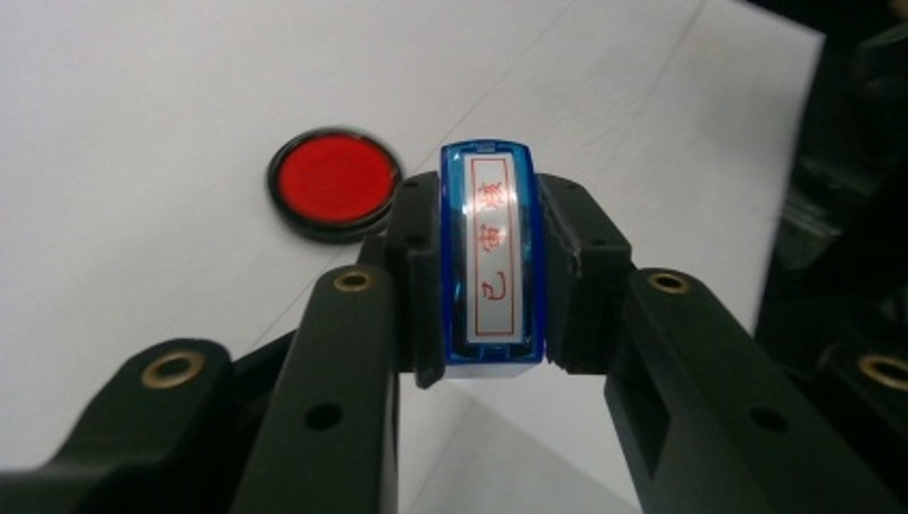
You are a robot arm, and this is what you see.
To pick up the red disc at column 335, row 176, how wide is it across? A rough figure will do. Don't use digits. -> Six centimetres
